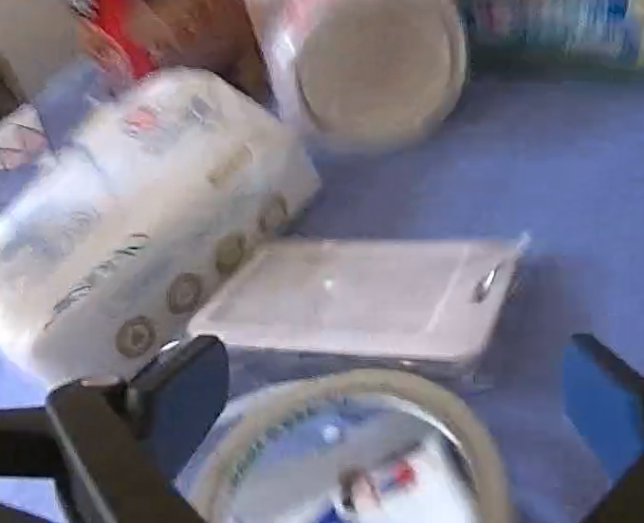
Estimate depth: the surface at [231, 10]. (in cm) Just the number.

41.1

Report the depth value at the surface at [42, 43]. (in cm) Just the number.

69.3

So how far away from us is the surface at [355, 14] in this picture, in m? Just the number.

0.308

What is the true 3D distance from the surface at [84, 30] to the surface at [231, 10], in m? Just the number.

0.092

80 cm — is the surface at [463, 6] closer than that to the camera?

Yes.

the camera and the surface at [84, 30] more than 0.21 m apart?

Yes.

